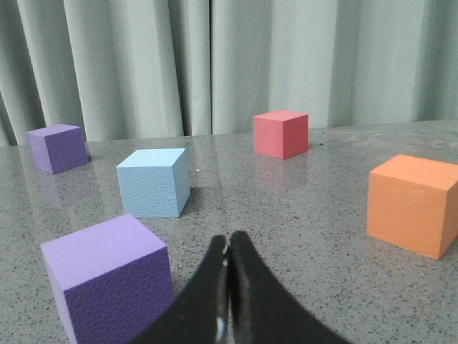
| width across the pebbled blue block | 8.2 cm |
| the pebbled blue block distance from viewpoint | 36.9 cm |
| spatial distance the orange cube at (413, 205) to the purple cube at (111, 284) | 23.1 cm |
